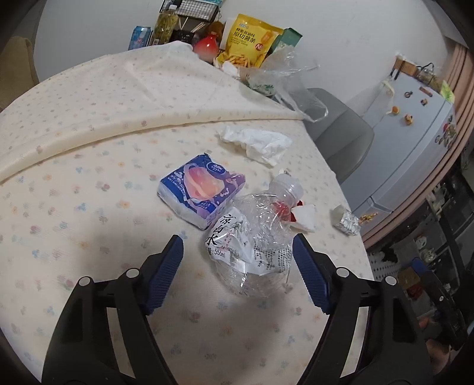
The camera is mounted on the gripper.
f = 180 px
grip width for the crumpled white tissue located at (257,143):
0.041 metres
depth order the blue tissue pack located at (202,189) vs the foil blister pack located at (346,222) - farther:
the foil blister pack
